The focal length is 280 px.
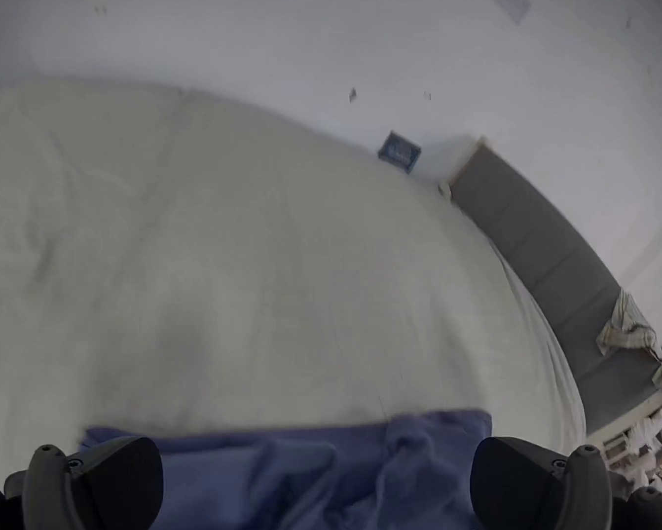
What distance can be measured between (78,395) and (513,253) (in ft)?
3.66

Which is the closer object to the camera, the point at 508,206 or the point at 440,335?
the point at 440,335

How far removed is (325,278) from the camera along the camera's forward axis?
0.40 meters

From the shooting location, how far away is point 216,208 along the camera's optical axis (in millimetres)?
388

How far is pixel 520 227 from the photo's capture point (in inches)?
33.76

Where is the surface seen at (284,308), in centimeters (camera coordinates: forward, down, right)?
(33.2, 5.2, -5.5)

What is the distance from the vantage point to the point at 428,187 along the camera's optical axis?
3.681ft

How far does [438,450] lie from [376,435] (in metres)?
0.07

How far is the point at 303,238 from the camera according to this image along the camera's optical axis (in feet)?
1.45

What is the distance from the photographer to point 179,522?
0.385 feet

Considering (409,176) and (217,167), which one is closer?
(217,167)

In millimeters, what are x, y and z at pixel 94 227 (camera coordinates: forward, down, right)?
(259, -56, -282)

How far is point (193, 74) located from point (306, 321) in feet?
3.15

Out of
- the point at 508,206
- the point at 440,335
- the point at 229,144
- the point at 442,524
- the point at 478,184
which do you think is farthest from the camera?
the point at 478,184

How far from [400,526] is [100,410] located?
281mm

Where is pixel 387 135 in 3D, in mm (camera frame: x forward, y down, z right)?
(1104, -547, 240)

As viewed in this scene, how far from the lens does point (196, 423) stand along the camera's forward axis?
0.19 m

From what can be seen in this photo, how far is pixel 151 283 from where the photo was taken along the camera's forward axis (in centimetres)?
26.0

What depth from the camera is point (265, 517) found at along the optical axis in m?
0.15

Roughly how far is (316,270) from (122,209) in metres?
0.28

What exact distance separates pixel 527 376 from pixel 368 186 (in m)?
0.62

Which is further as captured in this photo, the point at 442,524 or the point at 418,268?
the point at 418,268

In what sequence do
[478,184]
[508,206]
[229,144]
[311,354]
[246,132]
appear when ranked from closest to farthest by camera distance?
[311,354] → [229,144] → [246,132] → [508,206] → [478,184]
